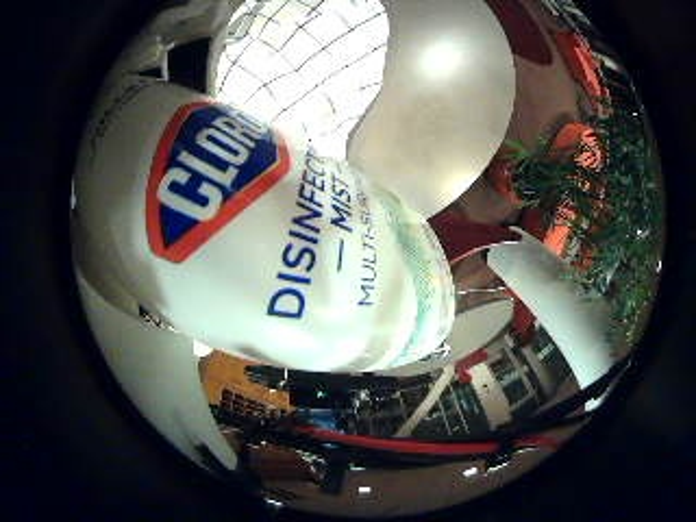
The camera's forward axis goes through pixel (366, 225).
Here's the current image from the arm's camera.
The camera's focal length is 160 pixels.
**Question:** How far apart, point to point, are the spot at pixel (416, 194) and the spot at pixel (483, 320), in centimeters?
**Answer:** 81.4 cm.

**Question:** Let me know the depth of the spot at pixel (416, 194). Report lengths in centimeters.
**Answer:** 32.4 cm.

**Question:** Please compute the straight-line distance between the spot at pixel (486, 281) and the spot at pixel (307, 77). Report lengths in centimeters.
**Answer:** 281.6 cm.

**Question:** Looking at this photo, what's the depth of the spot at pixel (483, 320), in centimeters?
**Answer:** 64.3 cm.

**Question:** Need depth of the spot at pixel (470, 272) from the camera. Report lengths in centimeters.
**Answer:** 189.5 cm.

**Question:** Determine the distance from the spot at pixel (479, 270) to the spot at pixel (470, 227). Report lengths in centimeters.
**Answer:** 190.8 cm.

